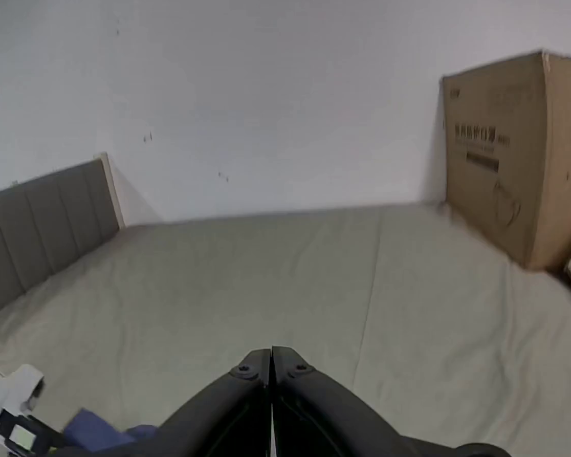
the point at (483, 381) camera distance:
31.6 centimetres
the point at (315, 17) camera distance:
90.6 centimetres
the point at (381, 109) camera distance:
100.9 centimetres
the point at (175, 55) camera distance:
102.2 centimetres
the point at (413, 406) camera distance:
31.4 centimetres
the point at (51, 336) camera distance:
49.9 centimetres
